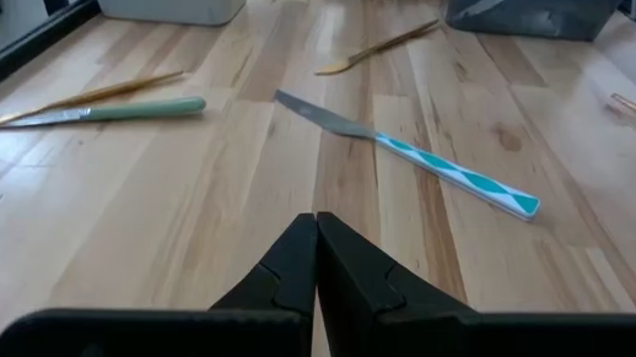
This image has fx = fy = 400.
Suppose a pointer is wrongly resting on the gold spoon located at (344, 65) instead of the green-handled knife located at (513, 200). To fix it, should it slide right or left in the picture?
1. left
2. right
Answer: 2.
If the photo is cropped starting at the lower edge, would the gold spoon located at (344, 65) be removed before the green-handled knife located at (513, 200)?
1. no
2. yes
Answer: 1.
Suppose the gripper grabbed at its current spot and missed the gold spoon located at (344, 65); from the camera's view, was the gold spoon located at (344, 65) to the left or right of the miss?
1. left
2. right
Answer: 2.
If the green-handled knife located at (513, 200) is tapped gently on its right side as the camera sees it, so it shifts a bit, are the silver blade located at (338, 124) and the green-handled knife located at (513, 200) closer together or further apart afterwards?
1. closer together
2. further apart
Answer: 1.
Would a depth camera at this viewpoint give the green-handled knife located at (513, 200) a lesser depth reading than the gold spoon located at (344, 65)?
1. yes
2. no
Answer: 1.
